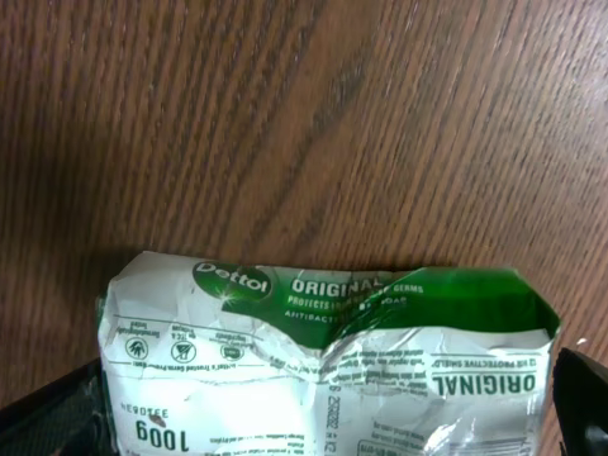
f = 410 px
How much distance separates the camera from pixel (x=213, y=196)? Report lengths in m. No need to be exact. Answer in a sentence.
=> The depth of pixel (x=213, y=196) is 0.10 m.
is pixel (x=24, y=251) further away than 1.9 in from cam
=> yep
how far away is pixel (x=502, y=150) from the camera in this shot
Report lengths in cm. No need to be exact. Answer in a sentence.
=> Relative to the camera, pixel (x=502, y=150) sits at a depth of 9 cm.
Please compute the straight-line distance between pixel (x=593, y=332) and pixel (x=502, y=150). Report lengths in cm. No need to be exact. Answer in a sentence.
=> Going straight from pixel (x=593, y=332) to pixel (x=502, y=150) covers 6 cm.
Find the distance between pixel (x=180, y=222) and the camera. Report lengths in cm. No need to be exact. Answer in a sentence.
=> From the lens, pixel (x=180, y=222) is about 10 cm away.
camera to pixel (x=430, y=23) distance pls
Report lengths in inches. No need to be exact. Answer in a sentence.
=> Along the camera's viewing axis, pixel (x=430, y=23) is 4 in out.
